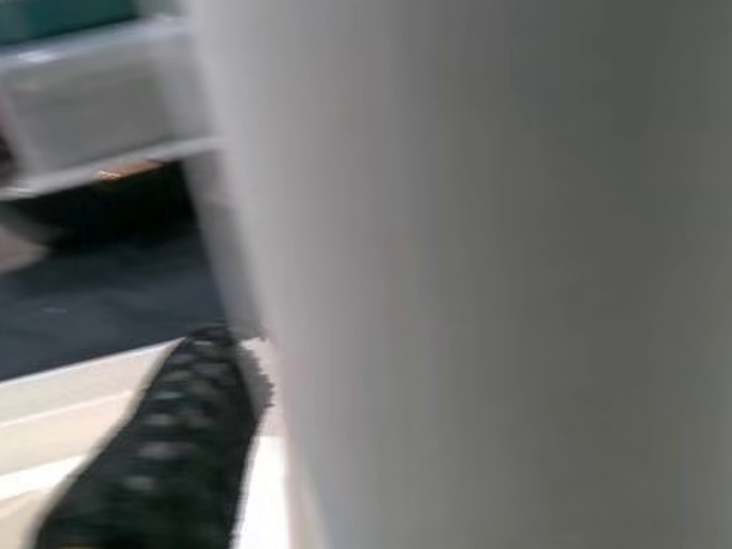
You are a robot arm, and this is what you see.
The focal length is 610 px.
A string stretched from the spot at pixel (631, 407) to the spot at pixel (170, 369) would measure 2 in.
The range from the camera to the spot at pixel (229, 59) is 2 in.
The z-distance from the camera to the spot at pixel (622, 192) is 2 in.
In the real scene, the spot at pixel (229, 59) and the spot at pixel (37, 533) are separated by 2 in, point to point.
In the depth comparison of the spot at pixel (37, 533) and the spot at pixel (170, 369), the closer one is the spot at pixel (37, 533).
Relative to the camera, the spot at pixel (628, 123) sits at a depth of 2 in.
Relative to the camera, the spot at pixel (669, 179) sits at a depth of 2 in.
The spot at pixel (631, 407) appears at a camera distance of 2 in.
